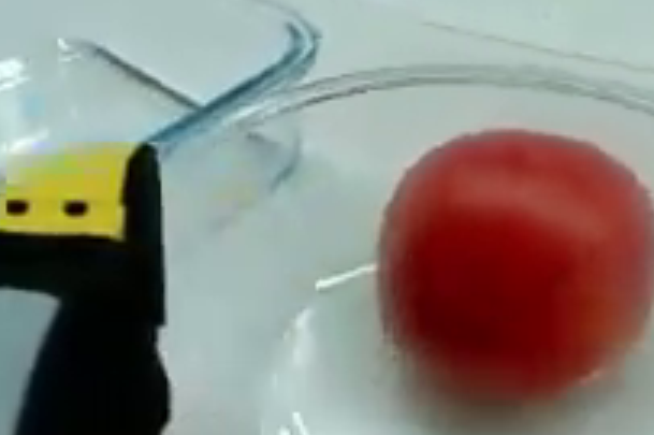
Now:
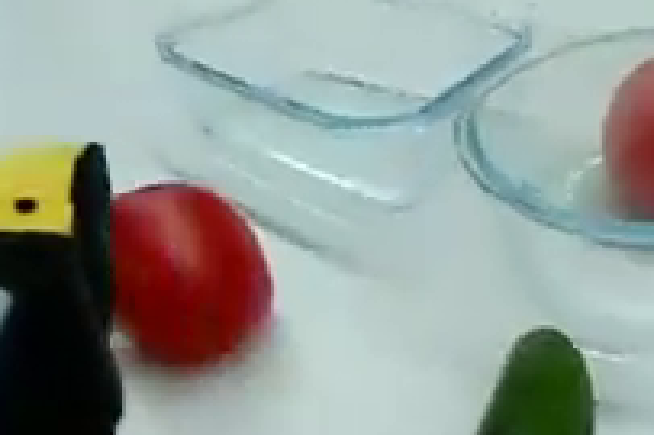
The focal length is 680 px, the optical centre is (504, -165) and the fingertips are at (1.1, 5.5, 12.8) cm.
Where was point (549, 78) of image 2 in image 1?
[340, 118]
